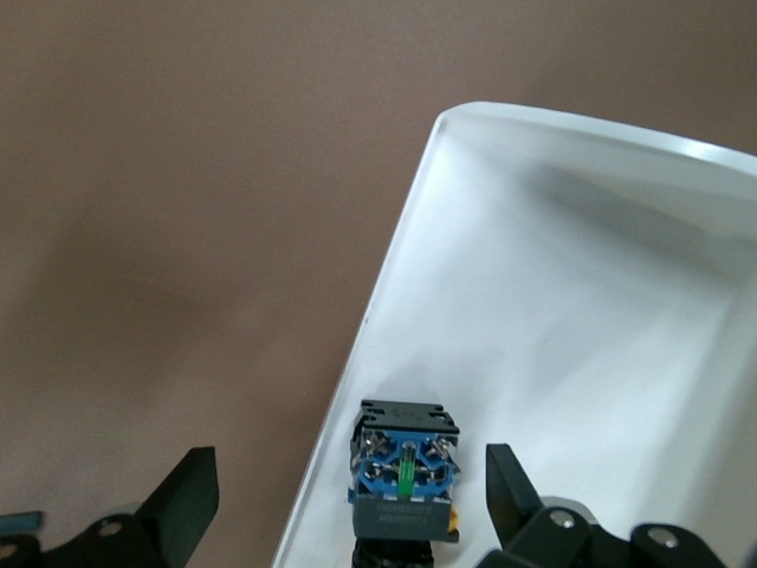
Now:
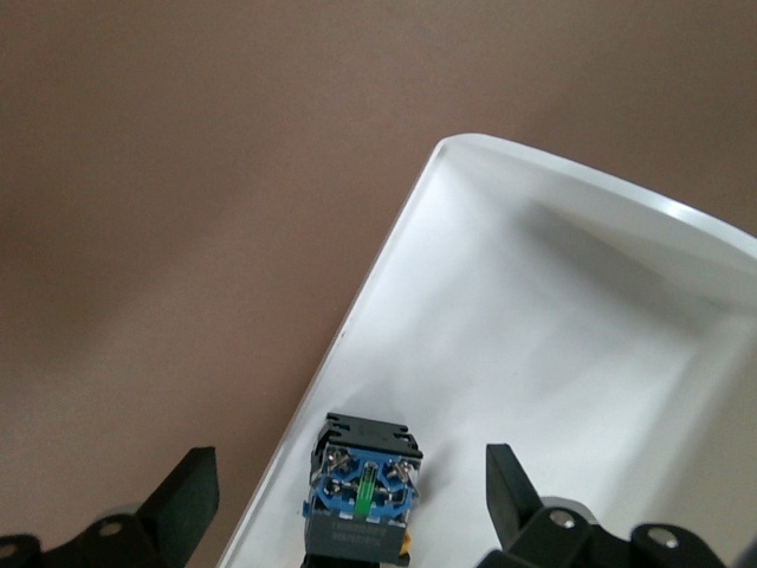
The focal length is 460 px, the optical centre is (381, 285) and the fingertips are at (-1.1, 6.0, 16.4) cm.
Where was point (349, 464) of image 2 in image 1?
[386, 446]
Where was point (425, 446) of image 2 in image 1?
[461, 422]
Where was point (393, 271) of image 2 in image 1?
[409, 252]
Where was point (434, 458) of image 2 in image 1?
[471, 434]
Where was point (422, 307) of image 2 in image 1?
[442, 284]
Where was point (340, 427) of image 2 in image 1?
[374, 412]
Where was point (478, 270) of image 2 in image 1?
[494, 241]
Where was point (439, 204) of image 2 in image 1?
[446, 178]
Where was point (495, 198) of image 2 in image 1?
[501, 164]
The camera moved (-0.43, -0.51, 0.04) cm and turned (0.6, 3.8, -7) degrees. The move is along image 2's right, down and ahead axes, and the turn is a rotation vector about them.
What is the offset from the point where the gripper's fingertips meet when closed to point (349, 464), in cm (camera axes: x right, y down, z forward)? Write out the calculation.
Same point in image 1: (386, 446)
Lens distortion: small
Without the rotation = (386, 446) rotated by (-0.6, -3.8, 7) degrees = (335, 449)
Disparity in y = 449 − 464 = -15 px
Pixels from centre = 449 − 285 = 164 px
Depth = (focal length × move down − pixels from centre × move ahead) ÷ disparity = (460 × (-0.51) − 164 × 0.04) ÷ (-15) = (-234.6 − 6.56) ÷ (-15) = -241.16 ÷ (-15) = 16.1 cm
Right of the camera = (x − centre x) × depth ÷ focal length = (349 − 381) × 16.1 ÷ 460 = -1.1 cm
Down from the camera = (y − centre y) × depth ÷ focal length = (464 − 285) × 16.1 ÷ 460 = 6.3 cm
From the fingertips = (right, down, depth) − fingertips = (-1.1, 6.3, 16.1) − (-1.1, 6.0, 16.4) = (0.0, 0.3, -0.3) cm
Is that point where the fingertips would close? yes
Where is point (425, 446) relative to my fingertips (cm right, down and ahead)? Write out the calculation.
Same point in image 1: (461, 422)
Lens distortion: small
Without the rotation = (461, 422) rotated by (-0.6, -3.8, 7) degrees = (413, 433)
Disparity in y = 433 − 446 = -13 px
Pixels from centre = 433 − 285 = 148 px
Depth = (focal length × move down − pixels from centre × move ahead) ÷ disparity = (460 × (-0.51) − 148 × 0.04) ÷ (-13) = (-234.6 − 5.92) ÷ (-13) = -240.52 ÷ (-13) = 18.5 cm
Right of the camera = (x − centre x) × depth ÷ focal length = (425 − 381) × 18.5 ÷ 460 = 1.8 cm
Down from the camera = (y − centre y) × depth ÷ focal length = (446 − 285) × 18.5 ÷ 460 = 6.5 cm
From the fingertips = (right, down, depth) − fingertips = (1.8, 6.5, 18.5) − (-1.1, 6.0, 16.4) = (2.9, 0.5, 2.1) cm
Is that point where the fingertips would close? no
